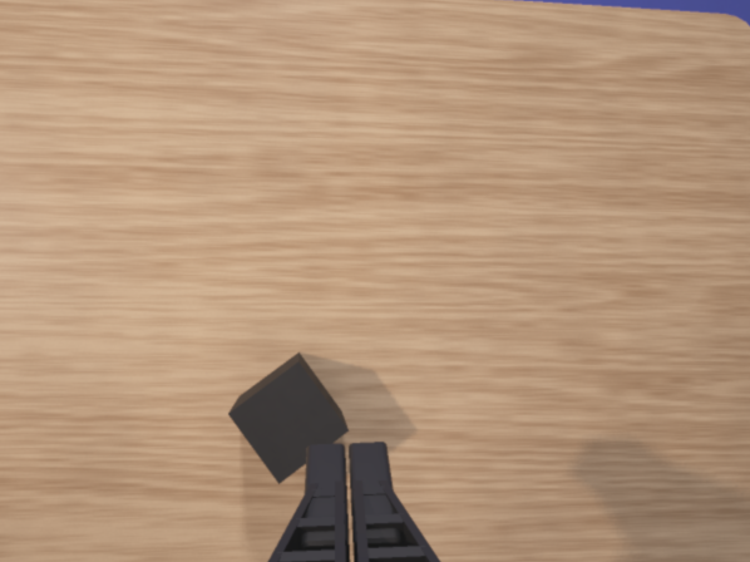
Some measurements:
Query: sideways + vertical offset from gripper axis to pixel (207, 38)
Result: The offset is 5.5cm left and 8.4cm up.
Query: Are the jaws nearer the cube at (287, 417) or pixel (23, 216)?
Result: The nearer one: the cube at (287, 417).
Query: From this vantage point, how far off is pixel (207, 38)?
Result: Looks like 20.2cm.
